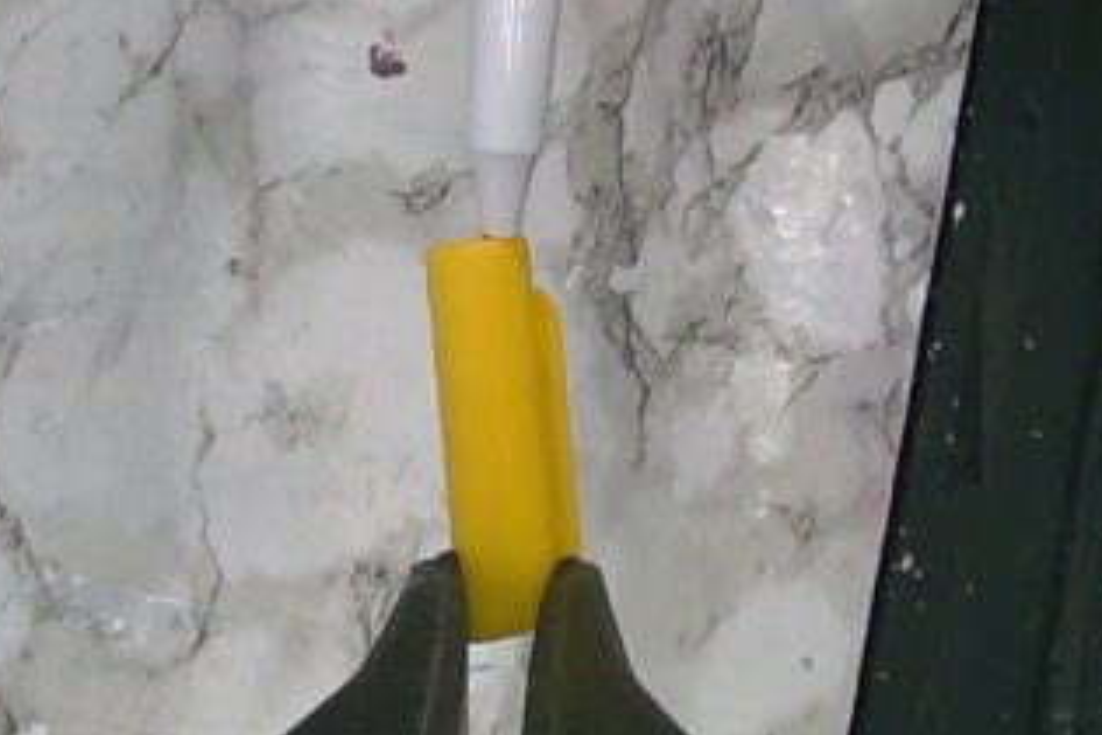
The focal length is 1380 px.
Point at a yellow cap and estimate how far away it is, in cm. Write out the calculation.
Position in the image: (495, 407)
Edge pixels: (485, 236), (525, 633)
Span in the image = √((525 - 485)² + (633 - 236)²) = 399 px
Physical span ≈ 4.1 cm
Depth = focal length · physical span / span in the image = 1380 · 4.1 / 399 = 14.2 cm
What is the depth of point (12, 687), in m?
0.293
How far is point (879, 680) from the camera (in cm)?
31.7
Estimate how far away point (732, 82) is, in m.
0.334
